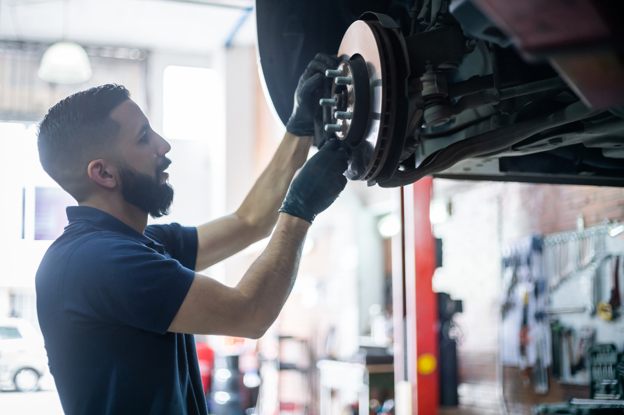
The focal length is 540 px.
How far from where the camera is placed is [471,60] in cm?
126

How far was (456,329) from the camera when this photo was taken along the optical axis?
5.30m

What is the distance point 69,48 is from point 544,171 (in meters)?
5.68

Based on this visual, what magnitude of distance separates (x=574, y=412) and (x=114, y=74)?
8.24 metres

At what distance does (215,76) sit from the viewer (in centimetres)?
896

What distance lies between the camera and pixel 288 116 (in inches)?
61.2

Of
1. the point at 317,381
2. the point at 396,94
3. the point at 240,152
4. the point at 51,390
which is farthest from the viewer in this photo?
the point at 240,152

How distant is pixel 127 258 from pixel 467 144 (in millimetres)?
768

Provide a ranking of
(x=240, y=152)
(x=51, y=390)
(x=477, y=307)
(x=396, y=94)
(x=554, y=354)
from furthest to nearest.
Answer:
(x=240, y=152) > (x=477, y=307) > (x=554, y=354) > (x=51, y=390) > (x=396, y=94)

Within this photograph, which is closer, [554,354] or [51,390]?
[51,390]

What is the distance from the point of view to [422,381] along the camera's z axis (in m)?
2.96

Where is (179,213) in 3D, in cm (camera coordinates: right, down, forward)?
(-203, 9, 832)

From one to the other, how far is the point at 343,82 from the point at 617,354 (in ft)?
6.93

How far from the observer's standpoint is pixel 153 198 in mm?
1368

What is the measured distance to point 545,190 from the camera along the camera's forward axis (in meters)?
4.45

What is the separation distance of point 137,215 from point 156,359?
15.5 inches

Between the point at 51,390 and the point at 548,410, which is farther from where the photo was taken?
the point at 51,390

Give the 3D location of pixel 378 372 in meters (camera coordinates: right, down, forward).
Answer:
(0.55, 1.35, 4.43)

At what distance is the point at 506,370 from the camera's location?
15.6ft

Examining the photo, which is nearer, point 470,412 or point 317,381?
point 470,412

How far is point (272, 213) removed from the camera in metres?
1.66

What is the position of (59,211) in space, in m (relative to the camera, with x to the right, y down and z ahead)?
(-1.65, 0.02, 3.55)

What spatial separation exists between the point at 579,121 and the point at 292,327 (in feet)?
25.9
